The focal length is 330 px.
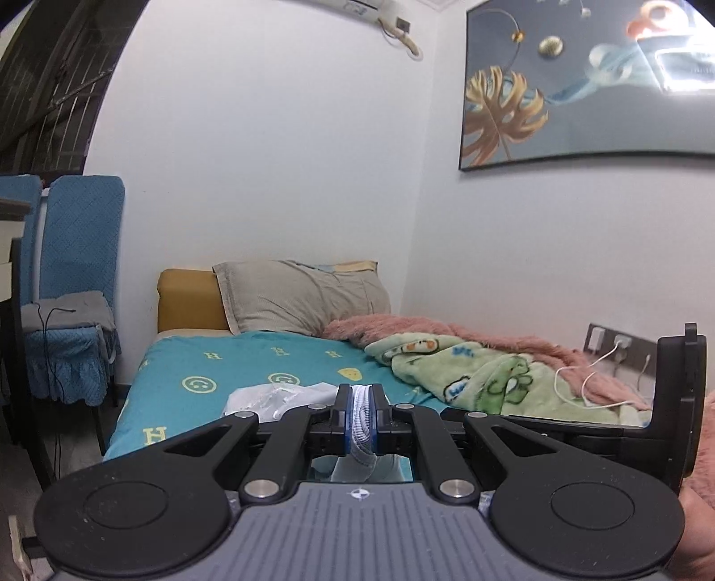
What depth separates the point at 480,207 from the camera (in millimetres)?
1218

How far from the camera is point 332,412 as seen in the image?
0.110 m

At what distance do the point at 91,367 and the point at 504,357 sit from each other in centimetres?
114.9

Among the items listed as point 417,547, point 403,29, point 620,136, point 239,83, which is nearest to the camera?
point 417,547

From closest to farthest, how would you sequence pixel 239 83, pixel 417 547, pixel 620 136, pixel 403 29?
pixel 417 547
pixel 620 136
pixel 239 83
pixel 403 29

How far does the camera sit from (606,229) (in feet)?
2.469

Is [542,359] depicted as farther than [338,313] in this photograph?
No

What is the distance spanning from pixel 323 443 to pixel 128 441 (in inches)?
19.60

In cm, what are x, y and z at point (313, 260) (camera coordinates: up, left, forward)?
(21.8, 19.7, 139.3)

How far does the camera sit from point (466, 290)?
50.41 inches

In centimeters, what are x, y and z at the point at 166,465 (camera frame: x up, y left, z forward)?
(-3.5, 4.5, 6.1)

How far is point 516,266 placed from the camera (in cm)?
106.5

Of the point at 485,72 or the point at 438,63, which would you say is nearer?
the point at 485,72

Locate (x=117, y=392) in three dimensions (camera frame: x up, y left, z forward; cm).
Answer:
(-33.4, 100.6, 107.8)

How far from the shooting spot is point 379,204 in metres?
1.489

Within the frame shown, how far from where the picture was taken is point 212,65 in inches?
39.60

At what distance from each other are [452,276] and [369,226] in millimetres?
439

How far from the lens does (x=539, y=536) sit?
0.138 feet

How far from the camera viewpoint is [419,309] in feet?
5.049

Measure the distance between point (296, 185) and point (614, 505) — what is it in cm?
141.3

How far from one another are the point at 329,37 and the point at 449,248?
1.190 metres

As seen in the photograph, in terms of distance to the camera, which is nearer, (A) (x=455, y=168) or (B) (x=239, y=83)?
(B) (x=239, y=83)
